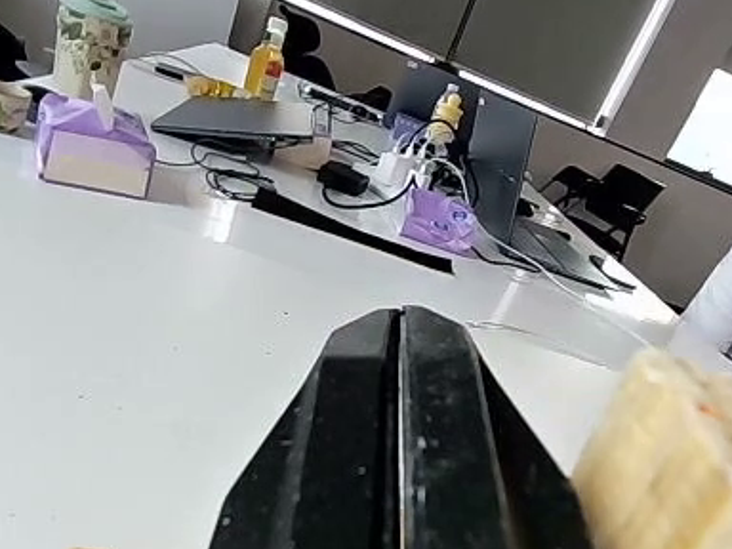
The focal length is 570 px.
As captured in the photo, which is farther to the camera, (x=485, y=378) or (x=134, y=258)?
(x=134, y=258)

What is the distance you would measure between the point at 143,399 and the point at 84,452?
0.055 m

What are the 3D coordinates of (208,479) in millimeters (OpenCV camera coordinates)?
(-86, 113, 319)

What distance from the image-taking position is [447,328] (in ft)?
0.285

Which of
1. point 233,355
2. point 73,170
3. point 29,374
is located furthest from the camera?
point 73,170

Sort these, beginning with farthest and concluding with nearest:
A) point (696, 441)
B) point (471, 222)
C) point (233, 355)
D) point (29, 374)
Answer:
point (471, 222)
point (233, 355)
point (29, 374)
point (696, 441)

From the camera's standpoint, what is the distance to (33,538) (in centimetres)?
25.5

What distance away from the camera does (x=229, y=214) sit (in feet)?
2.242

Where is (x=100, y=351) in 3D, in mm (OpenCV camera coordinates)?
(-172, 50, 382)

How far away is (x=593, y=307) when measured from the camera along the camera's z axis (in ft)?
2.962

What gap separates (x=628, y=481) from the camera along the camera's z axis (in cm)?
6.5

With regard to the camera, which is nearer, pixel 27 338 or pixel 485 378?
pixel 485 378

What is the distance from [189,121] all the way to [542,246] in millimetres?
673

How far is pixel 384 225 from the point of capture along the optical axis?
88.0 cm

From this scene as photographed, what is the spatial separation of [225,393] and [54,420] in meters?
0.103

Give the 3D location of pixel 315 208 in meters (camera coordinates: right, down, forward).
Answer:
(-0.070, -0.092, 0.818)

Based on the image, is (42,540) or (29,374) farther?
(29,374)

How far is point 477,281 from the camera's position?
0.807 metres

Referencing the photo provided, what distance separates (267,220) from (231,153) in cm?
24.7

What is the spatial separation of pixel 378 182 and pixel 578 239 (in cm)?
58.8

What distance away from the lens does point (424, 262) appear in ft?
2.596

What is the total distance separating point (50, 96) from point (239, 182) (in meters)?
0.238

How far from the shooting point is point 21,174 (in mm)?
571
